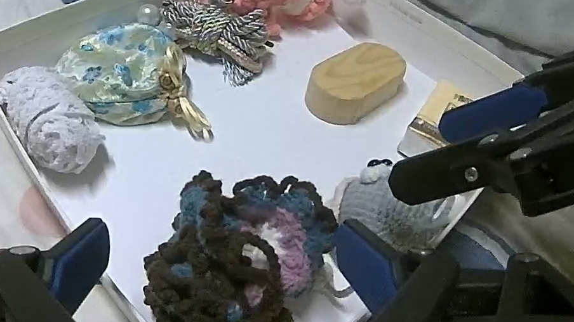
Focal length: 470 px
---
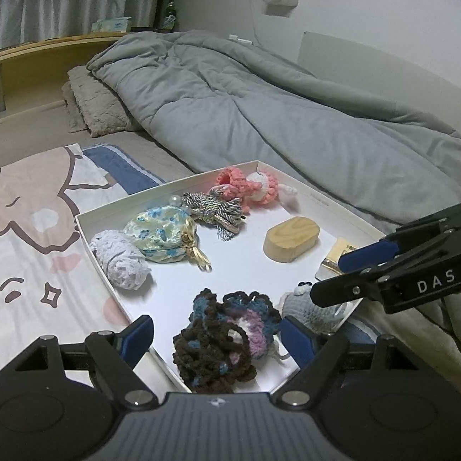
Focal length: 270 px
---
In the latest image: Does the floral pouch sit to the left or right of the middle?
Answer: left
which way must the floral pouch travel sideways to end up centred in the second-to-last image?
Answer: right
